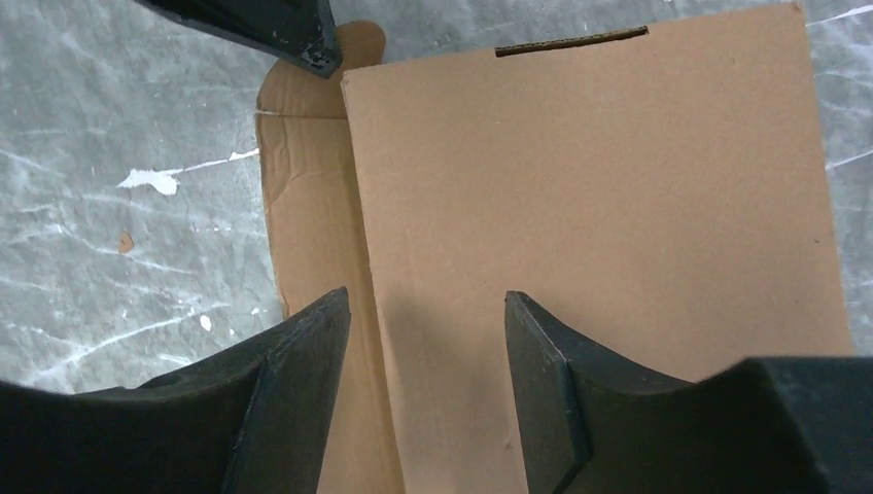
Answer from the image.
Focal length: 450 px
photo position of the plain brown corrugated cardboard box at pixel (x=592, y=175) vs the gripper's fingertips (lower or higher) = higher
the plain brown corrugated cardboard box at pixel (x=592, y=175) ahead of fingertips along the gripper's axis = 5 cm
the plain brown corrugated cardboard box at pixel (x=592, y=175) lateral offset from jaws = right: 6 cm
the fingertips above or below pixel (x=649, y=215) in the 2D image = below
